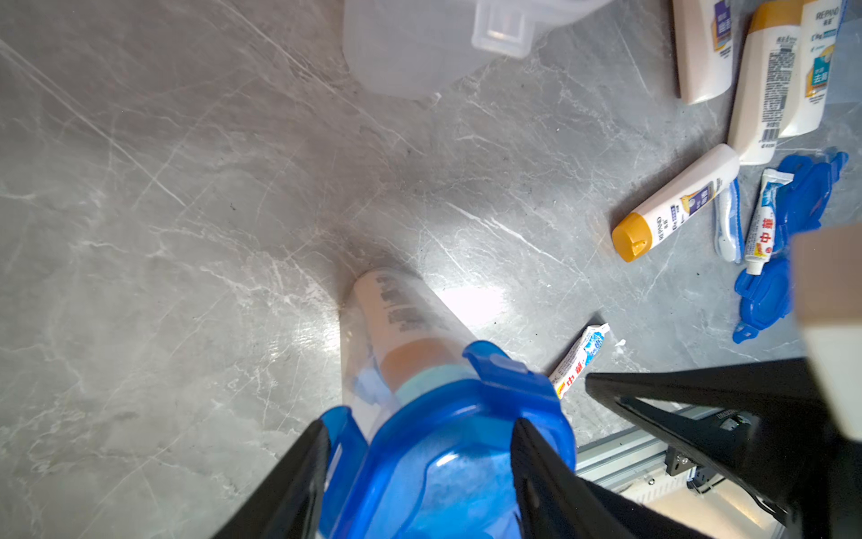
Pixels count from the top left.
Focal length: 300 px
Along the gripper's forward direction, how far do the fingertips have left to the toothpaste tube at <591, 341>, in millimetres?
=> 171 millimetres or so.
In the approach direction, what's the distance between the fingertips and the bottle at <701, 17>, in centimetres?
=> Around 20.5 centimetres forward.
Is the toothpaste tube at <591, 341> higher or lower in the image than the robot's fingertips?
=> The toothpaste tube at <591, 341> is higher in the image.
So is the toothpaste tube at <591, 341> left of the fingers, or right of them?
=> Right.
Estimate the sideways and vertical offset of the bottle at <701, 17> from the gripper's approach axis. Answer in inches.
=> To line the gripper up with the bottle at <701, 17> in its own frame, it should move 7.9 inches right and 5.5 inches up.
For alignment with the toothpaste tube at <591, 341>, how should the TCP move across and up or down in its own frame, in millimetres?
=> To line the gripper up with the toothpaste tube at <591, 341> in its own frame, it should move 167 millimetres right and 109 millimetres down.
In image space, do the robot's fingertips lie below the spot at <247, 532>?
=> No.
